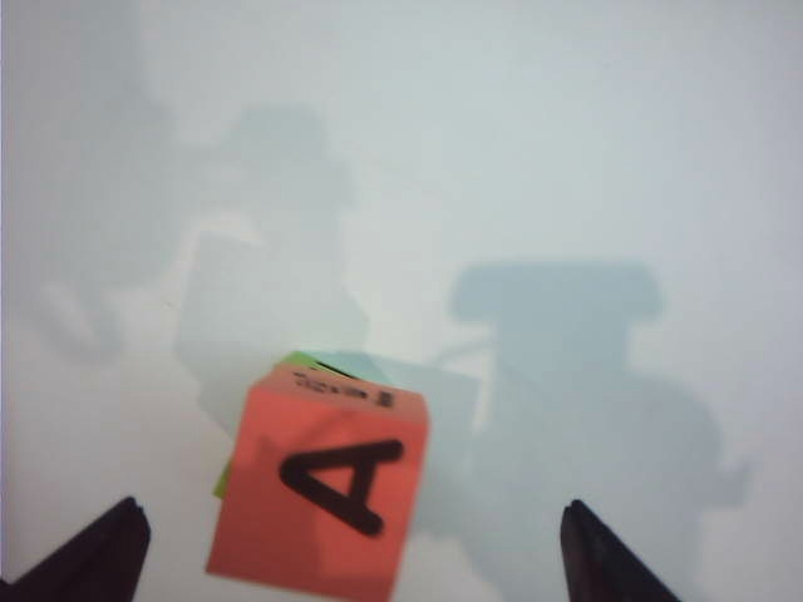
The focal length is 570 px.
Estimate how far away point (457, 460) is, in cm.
24.7
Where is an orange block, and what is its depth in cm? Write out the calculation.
Pixel: (328, 463)
Edges: (232, 463), (412, 505)
Size in pixels = √((412 - 232)² + (505 - 463)²) = 185 px
Real size ≈ 4.7 cm
Depth = focal length × real size / size in pixels = 570 × 4.7 / 185 = 14.5 cm
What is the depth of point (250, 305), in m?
0.241
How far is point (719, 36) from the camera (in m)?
0.241
